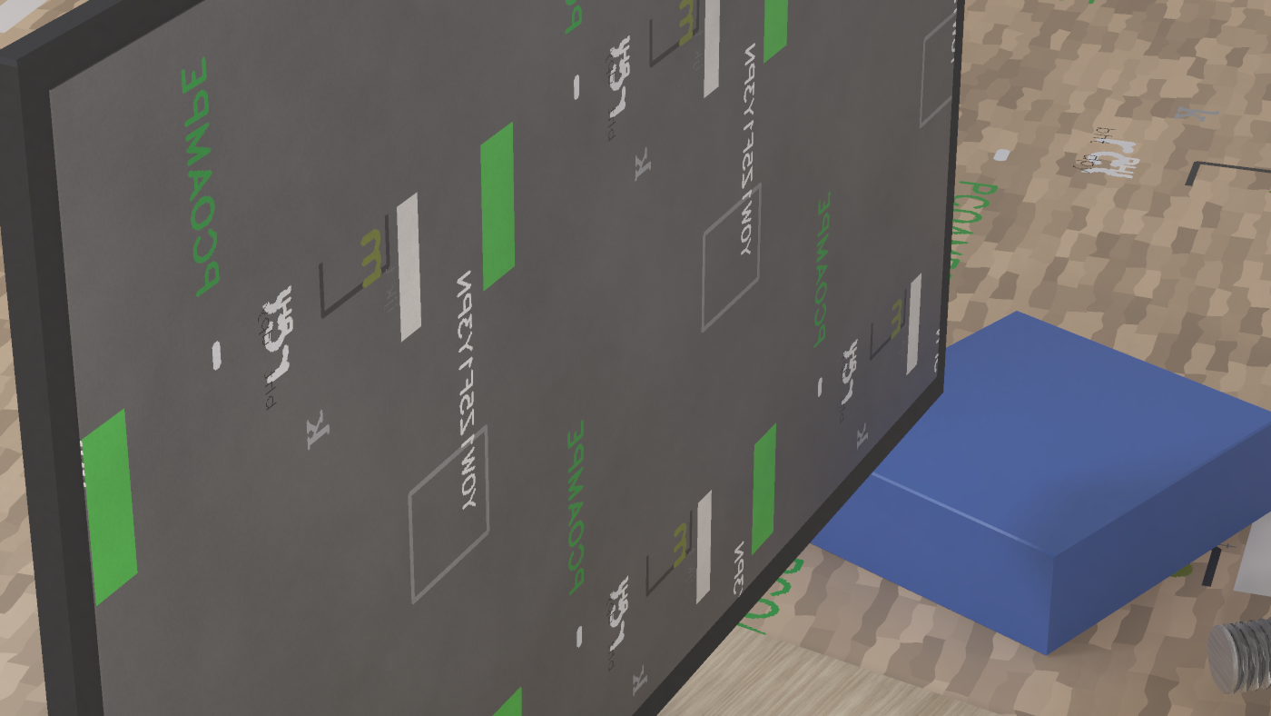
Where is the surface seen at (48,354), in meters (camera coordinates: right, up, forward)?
(-0.118, 0.001, 0.646)

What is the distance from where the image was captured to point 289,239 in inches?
28.41

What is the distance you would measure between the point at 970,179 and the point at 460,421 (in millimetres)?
784

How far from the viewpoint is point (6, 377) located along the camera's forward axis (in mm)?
1382

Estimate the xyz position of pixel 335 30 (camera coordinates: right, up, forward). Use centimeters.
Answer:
(-6.8, 7.4, 72.0)

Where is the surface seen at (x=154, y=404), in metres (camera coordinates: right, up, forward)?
(-0.103, -0.010, 0.685)

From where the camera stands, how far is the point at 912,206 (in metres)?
1.097

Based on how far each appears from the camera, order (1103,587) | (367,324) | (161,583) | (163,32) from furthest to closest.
(1103,587)
(367,324)
(161,583)
(163,32)

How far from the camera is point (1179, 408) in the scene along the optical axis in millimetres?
1268

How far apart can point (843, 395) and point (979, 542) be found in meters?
0.144

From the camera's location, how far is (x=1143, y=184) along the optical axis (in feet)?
5.128

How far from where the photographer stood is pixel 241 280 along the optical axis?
2.319 ft

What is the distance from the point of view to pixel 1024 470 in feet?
4.016

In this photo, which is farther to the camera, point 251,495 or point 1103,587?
point 1103,587

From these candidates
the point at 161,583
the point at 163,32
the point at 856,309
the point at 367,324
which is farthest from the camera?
the point at 856,309

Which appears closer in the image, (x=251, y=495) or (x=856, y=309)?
(x=251, y=495)

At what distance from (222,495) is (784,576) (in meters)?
0.544

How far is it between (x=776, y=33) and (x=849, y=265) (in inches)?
4.82

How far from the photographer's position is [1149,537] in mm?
1217

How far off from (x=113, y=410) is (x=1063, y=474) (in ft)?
2.018

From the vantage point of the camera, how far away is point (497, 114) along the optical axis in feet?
2.629

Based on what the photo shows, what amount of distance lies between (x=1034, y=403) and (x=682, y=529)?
0.335m

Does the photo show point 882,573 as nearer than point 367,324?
No
